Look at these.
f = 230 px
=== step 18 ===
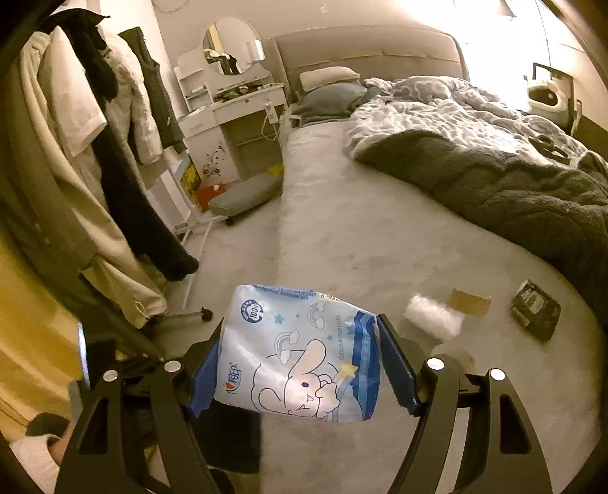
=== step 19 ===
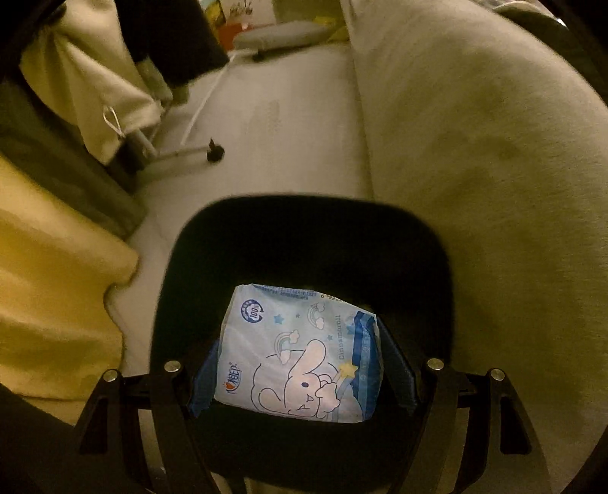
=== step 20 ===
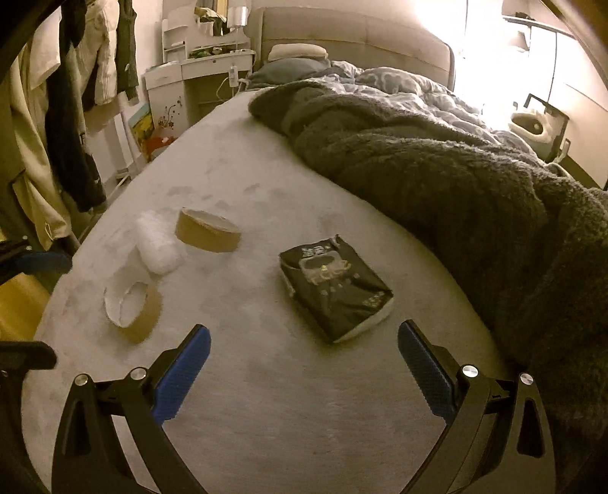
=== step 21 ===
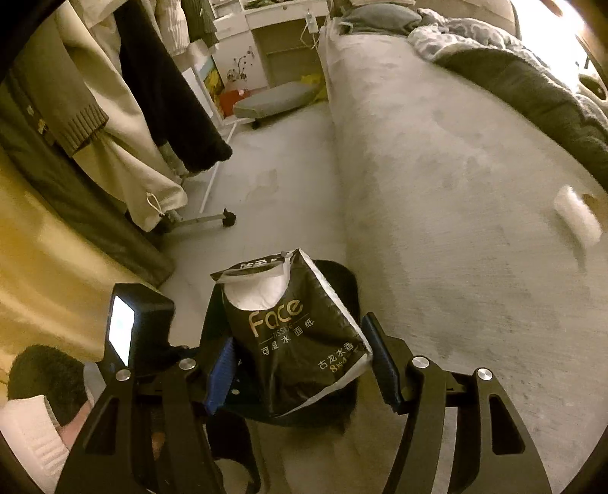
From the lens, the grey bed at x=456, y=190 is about 15.7 centimetres away.
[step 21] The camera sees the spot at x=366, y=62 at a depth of 36.3 centimetres.
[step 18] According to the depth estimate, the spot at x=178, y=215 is 127.4 centimetres from the camera.
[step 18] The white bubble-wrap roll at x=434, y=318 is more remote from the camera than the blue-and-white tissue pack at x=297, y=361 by 10.1 centimetres.
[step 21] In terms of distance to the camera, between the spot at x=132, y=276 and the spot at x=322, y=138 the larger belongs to the spot at x=322, y=138.
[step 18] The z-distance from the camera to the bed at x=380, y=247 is 31.7 centimetres.
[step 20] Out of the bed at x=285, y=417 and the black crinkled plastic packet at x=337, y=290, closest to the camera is the bed.
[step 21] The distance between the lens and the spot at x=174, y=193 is 43.6 centimetres.
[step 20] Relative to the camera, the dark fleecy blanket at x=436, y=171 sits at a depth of 15.3 centimetres.
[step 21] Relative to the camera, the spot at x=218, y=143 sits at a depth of 46.0 centimetres.
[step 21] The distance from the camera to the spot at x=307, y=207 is 73.2 centimetres.
